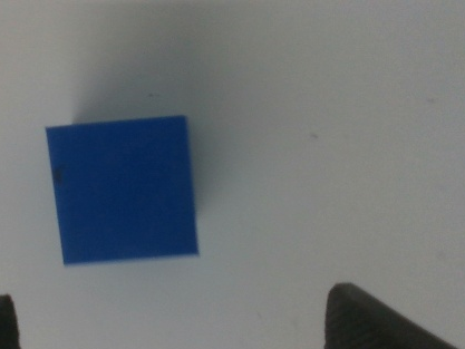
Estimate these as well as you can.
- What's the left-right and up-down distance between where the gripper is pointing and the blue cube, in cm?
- left: 1.7cm / up: 0.9cm
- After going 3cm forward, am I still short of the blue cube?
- yep
